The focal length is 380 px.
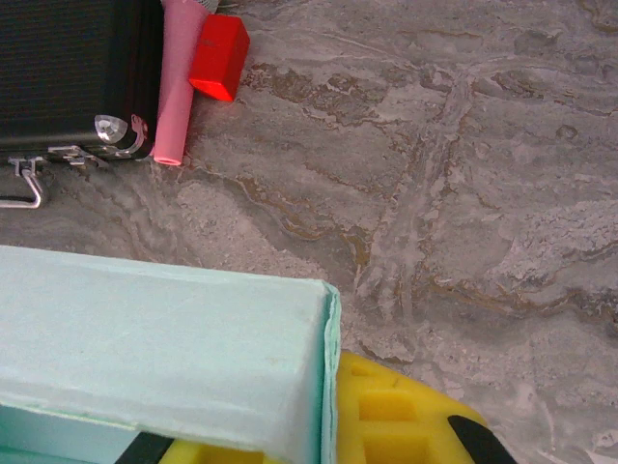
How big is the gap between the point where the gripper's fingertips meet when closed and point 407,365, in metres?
0.199

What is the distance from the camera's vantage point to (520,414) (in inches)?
10.02

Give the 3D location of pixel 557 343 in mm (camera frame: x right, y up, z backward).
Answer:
(171, -77, -258)

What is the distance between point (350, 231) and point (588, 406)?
19.9 cm

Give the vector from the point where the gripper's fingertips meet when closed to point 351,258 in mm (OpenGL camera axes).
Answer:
(31, 15, -195)

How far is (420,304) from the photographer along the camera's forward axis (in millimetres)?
276

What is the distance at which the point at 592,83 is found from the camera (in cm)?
28.4

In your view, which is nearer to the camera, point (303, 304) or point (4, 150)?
point (303, 304)

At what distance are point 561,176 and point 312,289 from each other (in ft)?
0.914

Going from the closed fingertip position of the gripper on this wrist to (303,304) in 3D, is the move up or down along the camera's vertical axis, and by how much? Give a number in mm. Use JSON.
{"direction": "up", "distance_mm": 22}

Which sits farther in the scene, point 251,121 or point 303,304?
point 251,121

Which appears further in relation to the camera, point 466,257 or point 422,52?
point 422,52

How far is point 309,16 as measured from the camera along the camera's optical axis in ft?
1.075

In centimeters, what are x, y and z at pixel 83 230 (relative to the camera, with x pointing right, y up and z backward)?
(-19.7, 0.2, -32.5)

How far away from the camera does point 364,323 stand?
279 mm

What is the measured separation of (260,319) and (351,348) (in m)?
0.224

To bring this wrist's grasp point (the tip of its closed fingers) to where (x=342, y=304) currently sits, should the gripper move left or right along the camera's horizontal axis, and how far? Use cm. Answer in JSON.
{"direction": "right", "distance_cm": 2.3}

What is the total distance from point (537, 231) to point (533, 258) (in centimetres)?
2.0

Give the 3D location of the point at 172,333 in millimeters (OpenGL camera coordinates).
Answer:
(-24, -17, -65)

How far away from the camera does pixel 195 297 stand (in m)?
0.073

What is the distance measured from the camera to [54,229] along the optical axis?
32.9cm

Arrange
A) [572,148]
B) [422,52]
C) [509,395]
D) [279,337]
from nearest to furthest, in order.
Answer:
[279,337]
[509,395]
[572,148]
[422,52]

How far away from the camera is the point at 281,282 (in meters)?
0.077

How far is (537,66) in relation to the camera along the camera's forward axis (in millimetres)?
292

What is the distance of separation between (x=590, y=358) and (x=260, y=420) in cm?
28.5

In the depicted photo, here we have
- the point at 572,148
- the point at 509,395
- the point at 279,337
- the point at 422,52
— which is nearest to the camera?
the point at 279,337

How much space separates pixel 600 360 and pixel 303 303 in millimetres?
278
